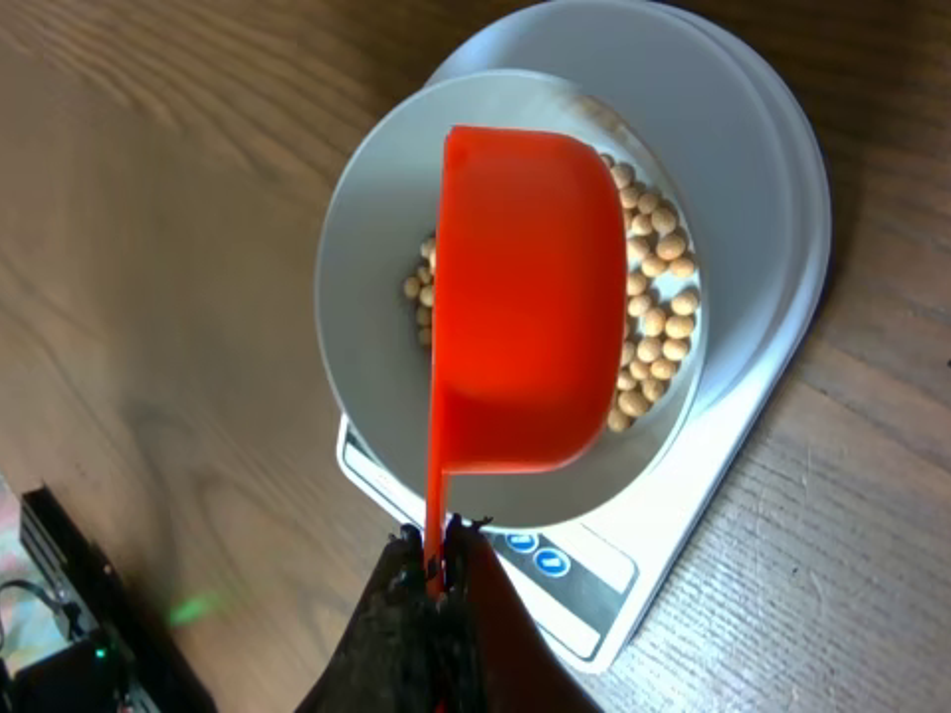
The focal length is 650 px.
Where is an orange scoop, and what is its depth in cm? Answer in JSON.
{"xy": [531, 228], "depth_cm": 10.2}
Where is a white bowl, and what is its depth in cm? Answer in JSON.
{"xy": [381, 210], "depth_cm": 20.4}
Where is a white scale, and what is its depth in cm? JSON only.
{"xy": [694, 90], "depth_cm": 16.9}
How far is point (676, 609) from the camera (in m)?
0.231
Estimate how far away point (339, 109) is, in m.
0.301
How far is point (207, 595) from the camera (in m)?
0.446
